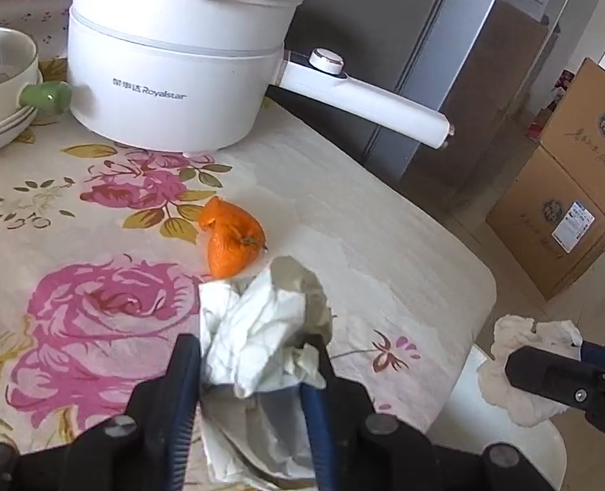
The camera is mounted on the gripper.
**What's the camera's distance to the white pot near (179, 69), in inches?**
Approximately 12.1 inches.

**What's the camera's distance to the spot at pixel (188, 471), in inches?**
Approximately 7.8 inches.

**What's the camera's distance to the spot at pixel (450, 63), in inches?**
Approximately 19.2 inches.

